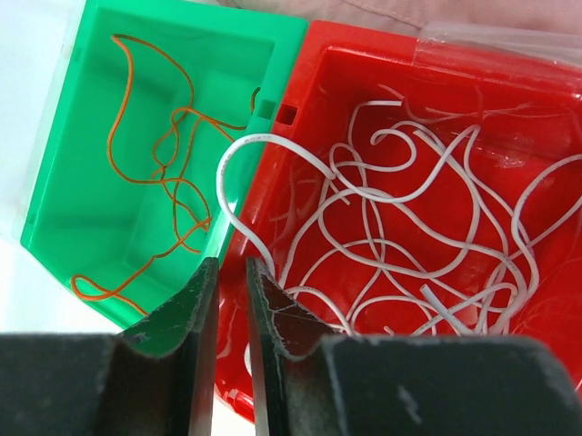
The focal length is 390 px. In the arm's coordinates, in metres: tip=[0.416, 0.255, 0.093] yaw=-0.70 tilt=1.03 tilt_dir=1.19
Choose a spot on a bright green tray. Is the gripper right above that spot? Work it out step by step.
Bright green tray: at (99, 220)
Spot straight below the gripper: (281, 258)
Error right in the picture ≈ -0.117 m
Error up in the picture ≈ 0.022 m
Picture right, in the arm's axes = (cos(yaw), sin(yaw)) = (cos(-0.70), sin(-0.70)) = (0.765, -0.644)
Picture up, in the arm's axes = (-sin(yaw), cos(yaw)) = (0.644, 0.765)
Move = error right × picture right + error up × picture up = -0.117 × (0.765, -0.644) + 0.022 × (0.644, 0.765) = (-0.075, 0.092) m
Goal = tip + move = (0.416, 0.255) + (-0.075, 0.092) = (0.341, 0.347) m
Distance to move = √((-0.075)² + 0.092²) = 0.119 m
Lined up (within 0.02 m)? 0.119 ≥ 0.02, so no
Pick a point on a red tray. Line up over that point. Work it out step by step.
Red tray: at (354, 58)
Spot straight below the gripper: (281, 258)
Error right in the picture ≈ 0.047 m
Error up in the picture ≈ 0.072 m
Picture right, in the arm's axes = (cos(yaw), sin(yaw)) = (cos(-0.70), sin(-0.70)) = (0.765, -0.644)
Picture up, in the arm's axes = (-sin(yaw), cos(yaw)) = (0.644, 0.765)
Move = error right × picture right + error up × picture up = 0.047 × (0.765, -0.644) + 0.072 × (0.644, 0.765) = (0.082, 0.025) m
Goal = tip + move = (0.416, 0.255) + (0.082, 0.025) = (0.498, 0.280) m
Distance to move = √(0.082² + 0.025²) = 0.086 m
Lined up already (within 0.02 m)? 0.086 ≥ 0.02, so no
